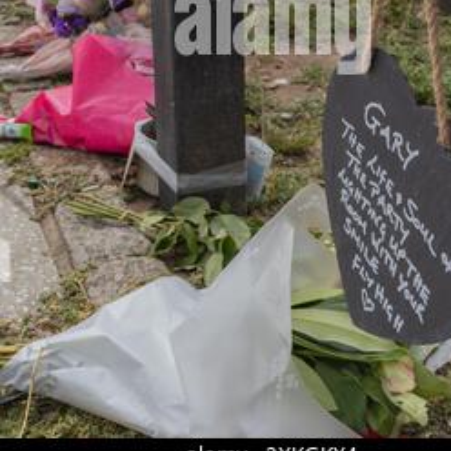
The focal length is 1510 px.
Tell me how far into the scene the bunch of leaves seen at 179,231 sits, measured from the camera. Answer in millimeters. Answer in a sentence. The bunch of leaves seen at 179,231 appears at a camera distance of 2086 mm.
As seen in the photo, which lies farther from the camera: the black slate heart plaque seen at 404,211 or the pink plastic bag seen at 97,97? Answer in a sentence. In this photo, of the black slate heart plaque seen at 404,211 and the pink plastic bag seen at 97,97, the more distant one is the pink plastic bag.
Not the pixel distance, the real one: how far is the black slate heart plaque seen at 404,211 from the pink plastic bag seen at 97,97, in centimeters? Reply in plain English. Straight-line distance, the black slate heart plaque seen at 404,211 to the pink plastic bag seen at 97,97: 111.9 cm.
